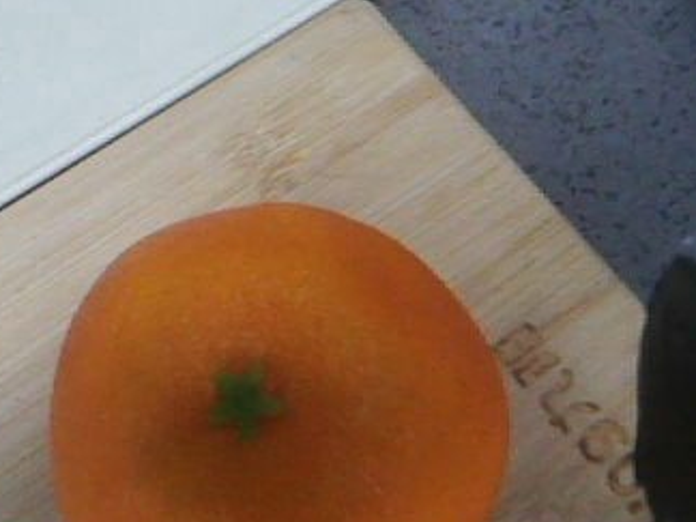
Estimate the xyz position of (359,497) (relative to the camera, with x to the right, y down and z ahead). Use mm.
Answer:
(2, 33, 153)

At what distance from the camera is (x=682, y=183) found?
235mm

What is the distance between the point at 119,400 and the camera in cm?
15.9

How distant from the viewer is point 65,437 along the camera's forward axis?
6.49 inches

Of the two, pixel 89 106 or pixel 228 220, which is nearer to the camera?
pixel 228 220

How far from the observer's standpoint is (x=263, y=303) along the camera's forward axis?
0.161 metres

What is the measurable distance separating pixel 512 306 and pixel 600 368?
0.020m

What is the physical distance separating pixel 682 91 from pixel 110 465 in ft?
0.514

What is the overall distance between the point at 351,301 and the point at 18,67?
0.134 m

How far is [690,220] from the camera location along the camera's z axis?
232 mm

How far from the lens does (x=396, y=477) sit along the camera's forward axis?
0.508 ft

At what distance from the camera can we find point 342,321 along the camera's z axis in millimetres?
160

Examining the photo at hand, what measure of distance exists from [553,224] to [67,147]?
0.108 m

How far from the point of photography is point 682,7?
0.826 ft

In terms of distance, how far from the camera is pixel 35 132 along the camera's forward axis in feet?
0.811

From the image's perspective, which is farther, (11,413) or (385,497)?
(11,413)

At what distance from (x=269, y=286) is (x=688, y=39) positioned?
138 mm

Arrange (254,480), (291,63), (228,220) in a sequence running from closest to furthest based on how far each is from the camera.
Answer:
(254,480) < (228,220) < (291,63)

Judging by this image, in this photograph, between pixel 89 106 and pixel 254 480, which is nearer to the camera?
pixel 254 480

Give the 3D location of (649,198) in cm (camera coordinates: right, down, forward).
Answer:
(6.6, -1.4, 23.5)

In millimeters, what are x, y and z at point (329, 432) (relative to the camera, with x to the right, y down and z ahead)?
(-3, 24, 155)

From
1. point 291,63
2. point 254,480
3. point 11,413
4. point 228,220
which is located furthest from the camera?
point 291,63
